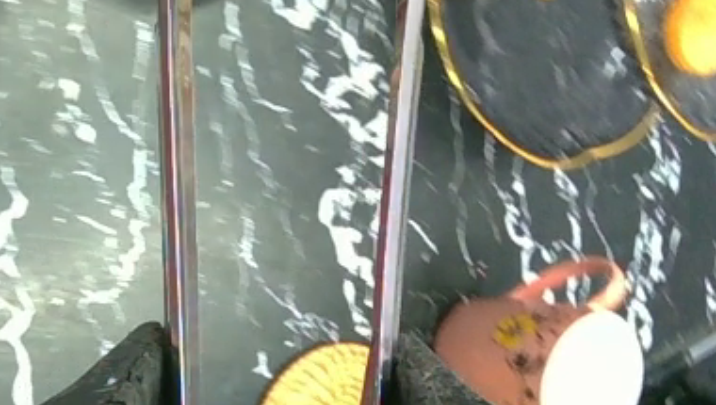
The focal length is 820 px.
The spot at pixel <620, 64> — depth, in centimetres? 59.4 cm
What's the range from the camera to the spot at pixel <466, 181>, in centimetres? 52.6 cm
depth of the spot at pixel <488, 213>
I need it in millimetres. 541 mm
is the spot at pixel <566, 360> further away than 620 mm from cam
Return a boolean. false
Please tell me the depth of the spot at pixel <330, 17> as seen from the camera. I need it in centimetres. 45.3 cm
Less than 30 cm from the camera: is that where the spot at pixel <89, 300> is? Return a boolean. false
